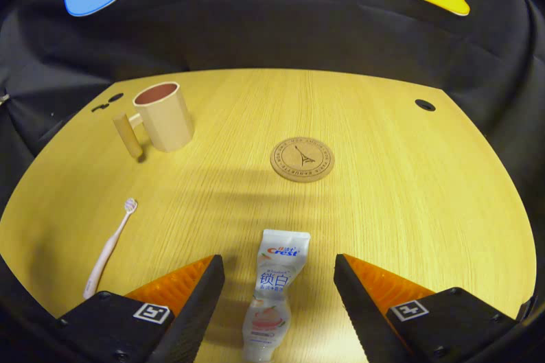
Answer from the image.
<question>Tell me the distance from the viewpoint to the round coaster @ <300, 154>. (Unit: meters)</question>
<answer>0.329 m</answer>
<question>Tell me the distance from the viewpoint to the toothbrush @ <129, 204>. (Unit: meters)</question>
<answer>0.251 m</answer>
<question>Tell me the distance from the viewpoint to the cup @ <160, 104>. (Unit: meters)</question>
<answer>0.275 m</answer>
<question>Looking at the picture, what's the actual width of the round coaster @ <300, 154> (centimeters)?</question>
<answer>9.2 cm</answer>
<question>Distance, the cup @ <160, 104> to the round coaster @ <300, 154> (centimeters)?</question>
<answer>22.4 cm</answer>
